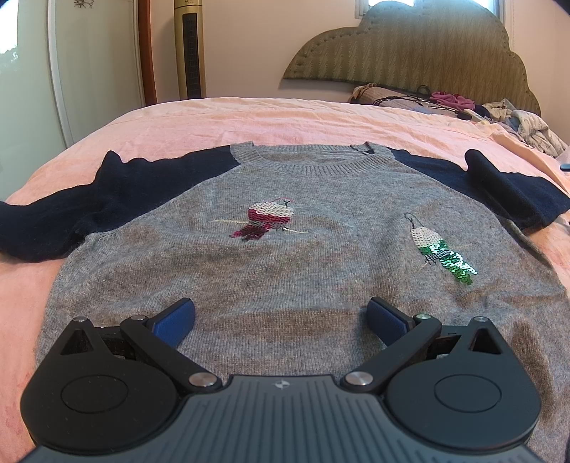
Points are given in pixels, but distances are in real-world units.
I'd like to know the distance between the spot at (469, 88) and the spot at (169, 256). No need to be exact. Write numbers in words.
one hundred eighty-one centimetres
Does the spot at (61, 250) appear closer to the camera than the spot at (327, 122) in this picture? True or false?
true
So how much further back is the spot at (381, 91) than the spot at (210, 287), then? No need to be exact. Write numbers in words.
eighty-eight centimetres
Need to know if the spot at (469, 88) is further from the camera than the spot at (403, 322). True or false?
true
